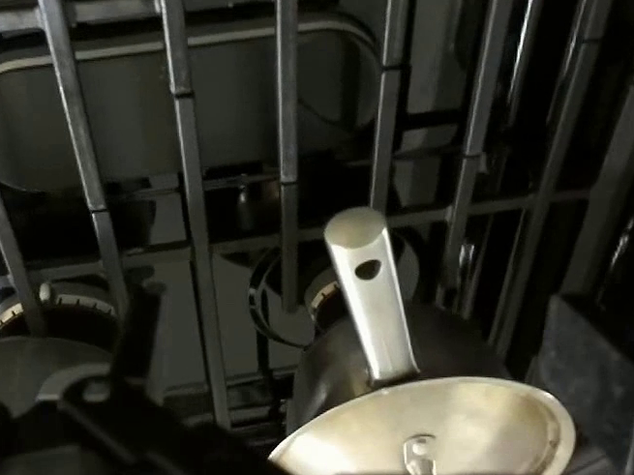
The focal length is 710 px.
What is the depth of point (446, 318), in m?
0.420
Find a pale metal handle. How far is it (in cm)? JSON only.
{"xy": [358, 237], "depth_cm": 26.1}
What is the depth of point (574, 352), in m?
0.147
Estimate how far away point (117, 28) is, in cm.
35.7
